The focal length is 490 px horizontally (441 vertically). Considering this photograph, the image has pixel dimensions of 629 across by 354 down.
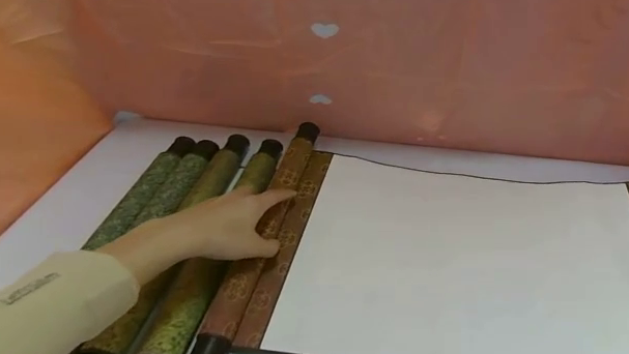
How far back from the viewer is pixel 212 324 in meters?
0.535

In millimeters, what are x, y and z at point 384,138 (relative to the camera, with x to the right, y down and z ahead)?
(106, -66, 758)

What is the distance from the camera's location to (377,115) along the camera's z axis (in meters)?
0.705

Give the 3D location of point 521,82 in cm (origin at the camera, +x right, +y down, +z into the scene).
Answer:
(26.6, -13.4, 59.2)

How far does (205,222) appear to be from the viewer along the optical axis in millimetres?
503

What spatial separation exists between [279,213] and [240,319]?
0.145m

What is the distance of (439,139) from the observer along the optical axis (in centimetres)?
73.6

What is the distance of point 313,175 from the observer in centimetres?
68.8

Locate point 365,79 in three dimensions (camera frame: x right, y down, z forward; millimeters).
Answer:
(64, -141, 634)

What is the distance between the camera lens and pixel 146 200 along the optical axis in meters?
0.672

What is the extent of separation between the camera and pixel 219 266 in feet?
1.926

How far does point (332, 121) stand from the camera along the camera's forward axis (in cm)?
74.6

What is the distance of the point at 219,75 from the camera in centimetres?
69.7
